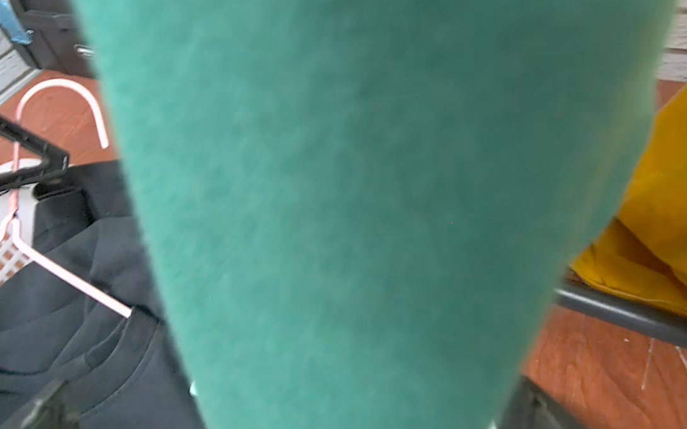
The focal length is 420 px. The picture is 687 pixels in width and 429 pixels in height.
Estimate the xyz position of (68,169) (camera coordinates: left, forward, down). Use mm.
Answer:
(225, 319, -34)

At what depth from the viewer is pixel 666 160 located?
32.0 cm

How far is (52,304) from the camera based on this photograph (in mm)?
304

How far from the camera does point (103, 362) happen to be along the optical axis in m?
0.272

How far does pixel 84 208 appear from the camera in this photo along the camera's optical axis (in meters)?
0.326

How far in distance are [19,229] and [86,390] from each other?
0.537 ft

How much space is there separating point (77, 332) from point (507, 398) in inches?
11.88

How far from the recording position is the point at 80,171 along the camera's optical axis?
1.056ft

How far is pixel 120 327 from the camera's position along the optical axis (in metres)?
0.280

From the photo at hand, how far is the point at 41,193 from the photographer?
1.062ft

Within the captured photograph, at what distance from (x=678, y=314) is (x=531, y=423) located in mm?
305

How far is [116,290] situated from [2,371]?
89 millimetres

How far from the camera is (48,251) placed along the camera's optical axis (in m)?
0.328

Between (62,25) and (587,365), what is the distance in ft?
2.251

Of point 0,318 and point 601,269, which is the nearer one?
point 0,318

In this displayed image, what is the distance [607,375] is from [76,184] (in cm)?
41.9

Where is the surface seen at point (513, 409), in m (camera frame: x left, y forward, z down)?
(-0.036, 0.103, 0.038)

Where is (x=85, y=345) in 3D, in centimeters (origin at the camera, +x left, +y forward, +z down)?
(17.8, 28.2, 8.3)

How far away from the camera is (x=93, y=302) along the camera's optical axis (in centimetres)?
29.4
